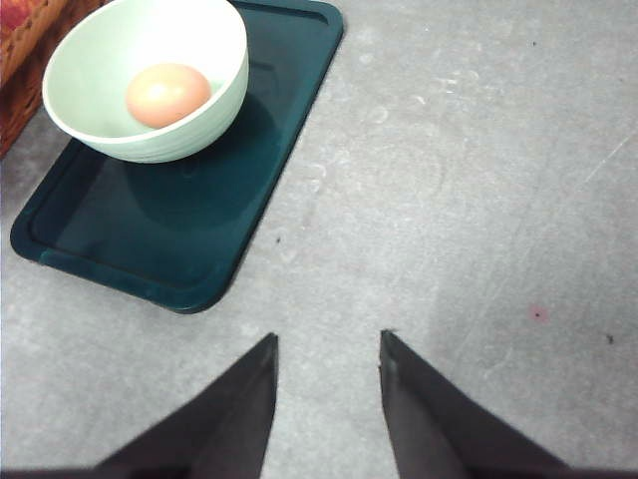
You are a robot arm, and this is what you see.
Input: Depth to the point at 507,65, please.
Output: 327 millimeters
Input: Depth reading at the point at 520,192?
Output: 283 millimeters
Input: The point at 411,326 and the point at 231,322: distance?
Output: 105 millimeters
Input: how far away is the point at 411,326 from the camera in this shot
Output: 256 millimeters
